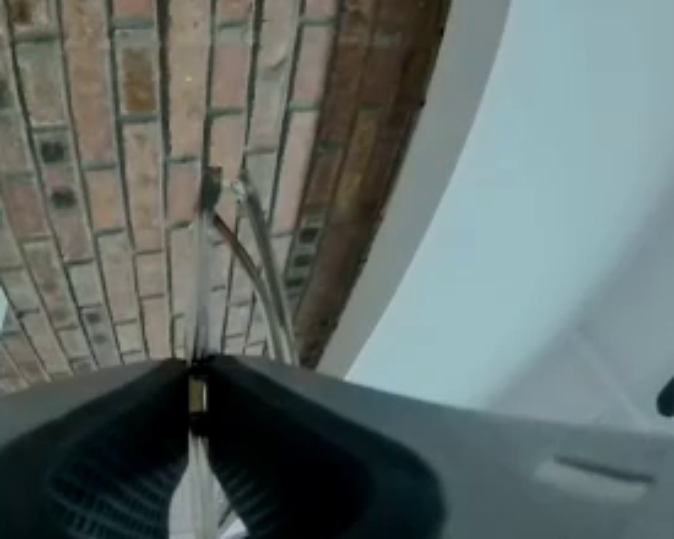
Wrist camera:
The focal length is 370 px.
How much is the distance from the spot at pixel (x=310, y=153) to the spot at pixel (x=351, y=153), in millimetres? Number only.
79
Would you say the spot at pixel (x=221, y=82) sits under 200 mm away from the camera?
No
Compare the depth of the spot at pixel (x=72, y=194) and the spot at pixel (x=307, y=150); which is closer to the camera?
spot at pixel (x=72, y=194)
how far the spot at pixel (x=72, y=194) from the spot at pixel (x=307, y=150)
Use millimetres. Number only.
362
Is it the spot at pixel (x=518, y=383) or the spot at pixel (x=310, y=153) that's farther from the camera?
spot at pixel (x=518, y=383)
